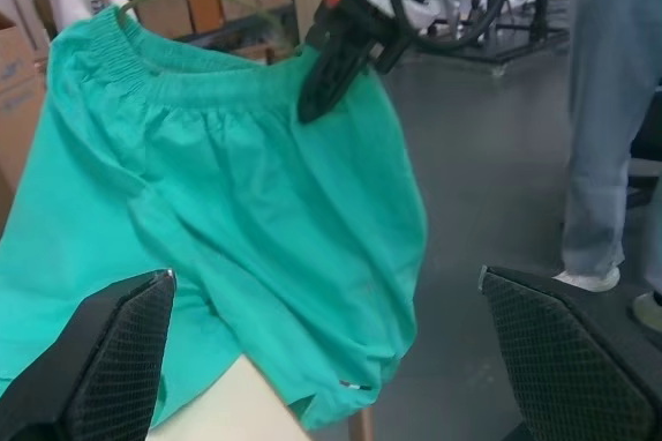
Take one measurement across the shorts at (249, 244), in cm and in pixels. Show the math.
Physical size ≈ 34.5 cm
Edges: (15, 196), (417, 280)
Size in the image = √((417 − 15)² + (280 − 196)²) = 411 px
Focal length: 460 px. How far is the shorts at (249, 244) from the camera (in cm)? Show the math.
Depth = focal length × physical size / size in the image = 460 × 34.5 / 411 = 38.6 cm
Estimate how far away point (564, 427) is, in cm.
7.7
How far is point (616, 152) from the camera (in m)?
1.03
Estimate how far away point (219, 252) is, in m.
0.38
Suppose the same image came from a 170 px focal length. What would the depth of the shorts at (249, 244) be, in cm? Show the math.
Depth = focal length × physical size / size in the image = 170 × 34.5 / 411 = 14.3 cm
